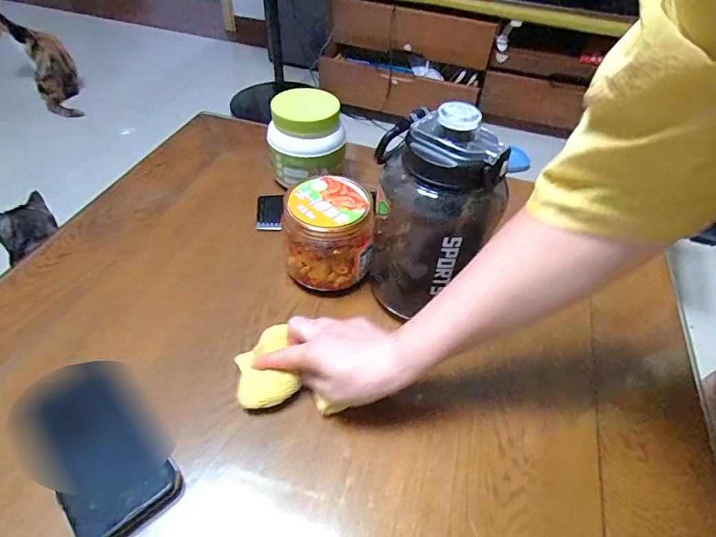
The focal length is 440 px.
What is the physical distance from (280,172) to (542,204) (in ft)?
1.398

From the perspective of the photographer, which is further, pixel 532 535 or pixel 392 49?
pixel 392 49

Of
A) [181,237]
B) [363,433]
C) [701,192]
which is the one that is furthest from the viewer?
[181,237]

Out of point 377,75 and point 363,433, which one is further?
point 377,75

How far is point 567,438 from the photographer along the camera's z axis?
0.425 meters

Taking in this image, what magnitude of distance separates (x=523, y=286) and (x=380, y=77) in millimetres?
1576

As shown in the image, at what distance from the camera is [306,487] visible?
0.387 m

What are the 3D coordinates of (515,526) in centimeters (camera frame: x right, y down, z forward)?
(13.4, 21.9, 37.6)

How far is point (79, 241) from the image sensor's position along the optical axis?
57.4 cm

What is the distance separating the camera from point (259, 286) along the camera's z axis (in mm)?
548

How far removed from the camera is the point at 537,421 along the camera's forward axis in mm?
436

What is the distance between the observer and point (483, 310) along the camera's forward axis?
346mm

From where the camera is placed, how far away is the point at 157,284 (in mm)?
532

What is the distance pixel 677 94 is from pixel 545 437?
32.3cm

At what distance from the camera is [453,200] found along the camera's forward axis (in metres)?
0.407

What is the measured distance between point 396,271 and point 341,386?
182 millimetres

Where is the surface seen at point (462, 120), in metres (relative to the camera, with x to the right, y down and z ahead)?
(0.091, -0.128, 0.383)

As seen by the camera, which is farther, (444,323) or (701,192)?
(444,323)

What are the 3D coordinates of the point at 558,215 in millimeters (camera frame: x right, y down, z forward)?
(140, -37, 308)

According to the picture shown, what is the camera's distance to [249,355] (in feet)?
1.516

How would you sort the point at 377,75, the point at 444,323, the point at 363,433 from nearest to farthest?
the point at 444,323 → the point at 363,433 → the point at 377,75

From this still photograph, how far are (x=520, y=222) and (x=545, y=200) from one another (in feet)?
0.098

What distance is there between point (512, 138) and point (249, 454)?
180.6 cm
